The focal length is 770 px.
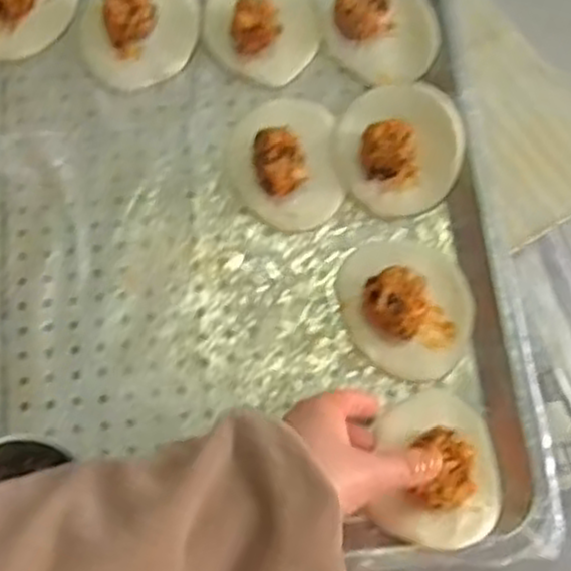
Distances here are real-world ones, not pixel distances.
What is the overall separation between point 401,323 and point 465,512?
0.120 m

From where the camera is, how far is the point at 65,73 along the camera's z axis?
560mm

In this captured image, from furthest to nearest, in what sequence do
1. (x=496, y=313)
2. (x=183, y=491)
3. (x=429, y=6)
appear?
(x=429, y=6), (x=496, y=313), (x=183, y=491)

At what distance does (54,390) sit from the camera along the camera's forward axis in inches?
19.41

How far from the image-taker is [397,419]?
1.610ft

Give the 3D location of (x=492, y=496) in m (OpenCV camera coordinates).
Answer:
(0.126, 0.129, 0.468)

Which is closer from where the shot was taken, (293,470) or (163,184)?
(293,470)

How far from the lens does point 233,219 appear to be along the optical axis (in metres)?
0.528

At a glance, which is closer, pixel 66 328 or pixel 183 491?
pixel 183 491

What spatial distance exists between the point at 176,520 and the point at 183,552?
0.053 ft

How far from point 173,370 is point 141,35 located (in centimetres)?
24.5

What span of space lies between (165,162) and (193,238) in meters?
0.060

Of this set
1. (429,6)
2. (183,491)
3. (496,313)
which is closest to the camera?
(183,491)

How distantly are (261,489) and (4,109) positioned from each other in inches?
14.17

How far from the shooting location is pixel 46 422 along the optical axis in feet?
1.596

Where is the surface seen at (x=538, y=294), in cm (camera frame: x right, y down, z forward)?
(17.7, 0.7, 53.8)

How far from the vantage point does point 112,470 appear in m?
0.319

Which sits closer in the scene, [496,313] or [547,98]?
[496,313]

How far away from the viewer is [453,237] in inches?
20.59

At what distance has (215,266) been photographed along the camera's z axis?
20.55 inches

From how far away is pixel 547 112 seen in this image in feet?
1.809

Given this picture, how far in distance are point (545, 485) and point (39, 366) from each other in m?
0.327

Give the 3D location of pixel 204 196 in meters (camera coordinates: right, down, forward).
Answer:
(-0.057, -0.062, 0.533)
